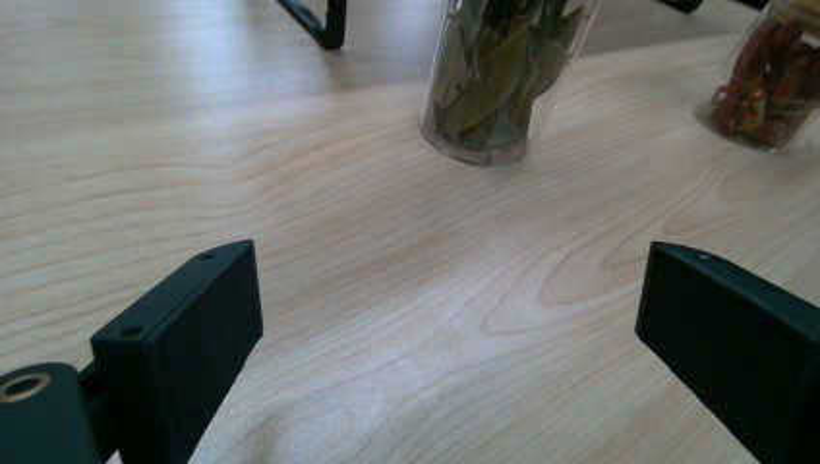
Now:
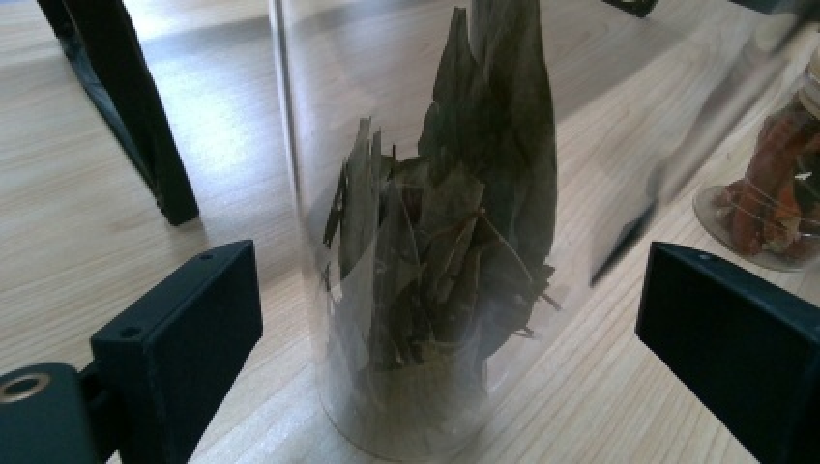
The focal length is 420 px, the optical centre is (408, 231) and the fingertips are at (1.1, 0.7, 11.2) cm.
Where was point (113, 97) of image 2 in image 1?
out of view
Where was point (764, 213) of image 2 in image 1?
[741, 99]
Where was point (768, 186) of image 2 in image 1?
[746, 78]
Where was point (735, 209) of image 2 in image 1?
[722, 101]
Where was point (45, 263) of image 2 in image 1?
[247, 50]
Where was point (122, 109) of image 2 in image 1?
out of view
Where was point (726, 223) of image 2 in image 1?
[714, 117]
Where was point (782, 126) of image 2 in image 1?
[758, 33]
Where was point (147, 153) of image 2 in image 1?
out of view
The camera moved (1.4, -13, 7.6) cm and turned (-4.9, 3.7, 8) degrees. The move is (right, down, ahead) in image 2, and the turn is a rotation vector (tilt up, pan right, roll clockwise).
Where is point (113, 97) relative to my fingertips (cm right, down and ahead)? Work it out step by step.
Same point in image 1: out of view, so can't triangulate
Depth ≈ 13.2 cm
Right of the camera = (x − centre x) × depth ÷ focal length = (113 − 408) × 13.2 ÷ 420 = -9.3 cm
Down from the camera = (y − centre y) × depth ÷ focal length = (97 − 231) × 13.2 ÷ 420 = -4.2 cm
Offset = (right, down, depth) − fingertips = (-9.3, -4.2, 13.2) − (1.1, 0.7, 11.2) = (-10.4, -4.9, 2.0) cm
Would the fingertips close on that exact spot? no
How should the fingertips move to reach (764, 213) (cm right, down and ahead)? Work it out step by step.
Same point in image 1: (741, 99)
Lens distortion: small
Corrected for the turn = (741, 99) rotated by (4.9, -3.7, -8) degrees = (686, 22)
Shift in y = 22 − 213 = -191 px
Pixels from centre = 22 − 231 = -209 px
Depth = (focal length × move down − pixels from centre × move ahead) ÷ shift = (420 × (-13) − (-209) × 7.6) ÷ (-191) = (-5460 − (-1588.4)) ÷ (-191) = -3871.6 ÷ (-191) = 20.3 cm
Right of the camera ≈ 17.4 cm
Down from the camera ≈ -0.9 cm
Offset = (right, down, depth) − fingertips = (17.4, -0.9, 20.3) − (1.1, 0.7, 11.2) = (16.3, -1.6, 9.1) cm
Would the fingertips close on that exact spot? no
